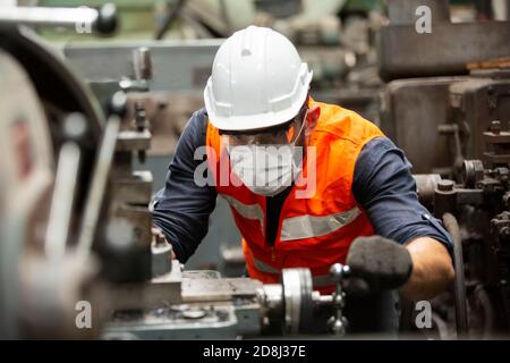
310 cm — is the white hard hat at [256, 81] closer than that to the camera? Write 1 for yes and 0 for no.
1
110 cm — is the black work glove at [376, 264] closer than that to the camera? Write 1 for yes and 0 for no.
0
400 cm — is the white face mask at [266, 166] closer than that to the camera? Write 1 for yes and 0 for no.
1
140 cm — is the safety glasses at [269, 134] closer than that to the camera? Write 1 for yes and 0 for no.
0
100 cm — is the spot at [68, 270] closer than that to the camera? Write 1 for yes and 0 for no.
0
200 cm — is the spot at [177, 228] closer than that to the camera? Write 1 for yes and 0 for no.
0
